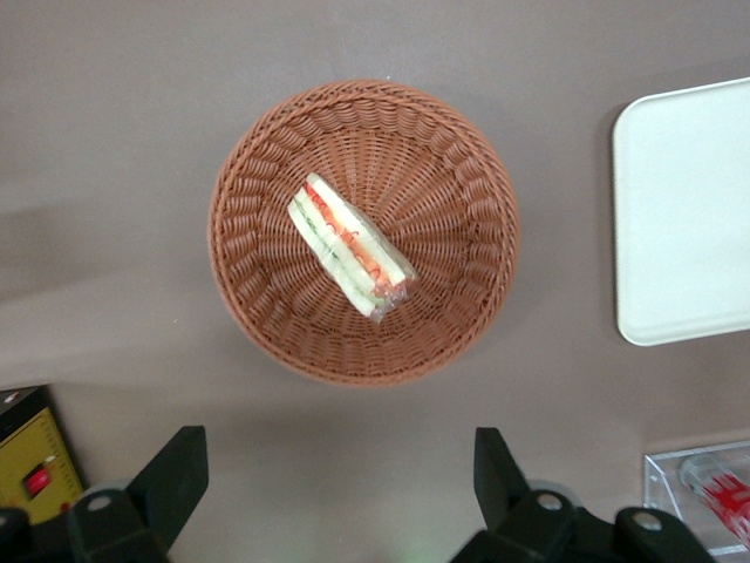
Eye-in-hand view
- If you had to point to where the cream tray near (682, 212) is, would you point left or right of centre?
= right
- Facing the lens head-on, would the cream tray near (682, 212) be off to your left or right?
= left
